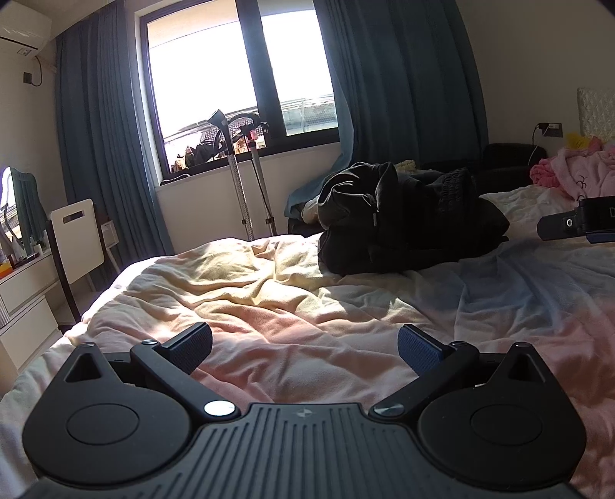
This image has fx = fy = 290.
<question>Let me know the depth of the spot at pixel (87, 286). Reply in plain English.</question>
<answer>Depth: 1.51 meters.</answer>
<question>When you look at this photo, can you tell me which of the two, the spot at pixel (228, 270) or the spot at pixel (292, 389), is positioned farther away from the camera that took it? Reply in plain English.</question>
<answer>The spot at pixel (228, 270) is the farther one.</answer>
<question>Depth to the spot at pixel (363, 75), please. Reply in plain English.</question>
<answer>About 1.52 meters.</answer>
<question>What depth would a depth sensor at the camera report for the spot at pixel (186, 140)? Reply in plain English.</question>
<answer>Depth: 1.81 meters.</answer>
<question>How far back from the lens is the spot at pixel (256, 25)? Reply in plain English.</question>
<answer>That's 1.50 meters.</answer>
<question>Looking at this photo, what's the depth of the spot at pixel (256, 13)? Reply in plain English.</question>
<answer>Maybe 1.47 meters.</answer>
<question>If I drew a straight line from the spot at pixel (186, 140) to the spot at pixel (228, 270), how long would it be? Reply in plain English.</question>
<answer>That's roughly 1.69 meters.</answer>
